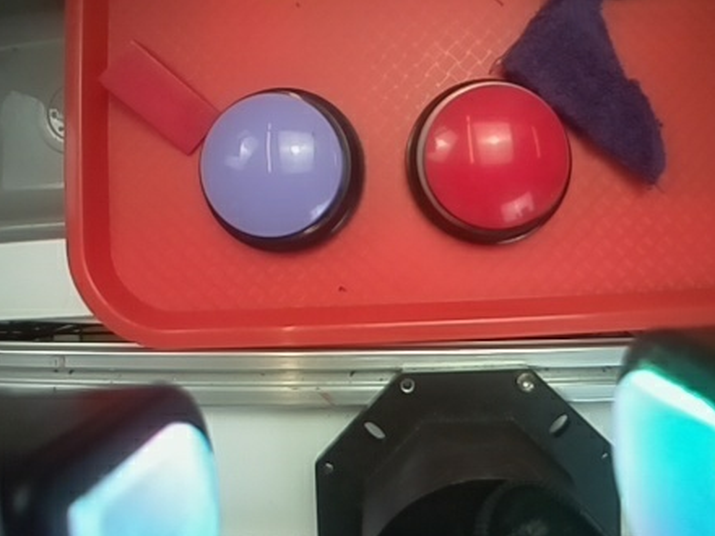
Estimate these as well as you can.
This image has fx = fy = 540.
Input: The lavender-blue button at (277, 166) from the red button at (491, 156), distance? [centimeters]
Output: approximately 10.5 cm
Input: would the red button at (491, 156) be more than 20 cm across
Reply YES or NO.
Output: NO
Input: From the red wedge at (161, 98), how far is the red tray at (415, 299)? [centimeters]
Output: approximately 17.5 cm
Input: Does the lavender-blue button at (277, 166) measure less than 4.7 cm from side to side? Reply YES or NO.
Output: NO
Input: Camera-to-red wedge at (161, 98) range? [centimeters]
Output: approximately 28.5 cm
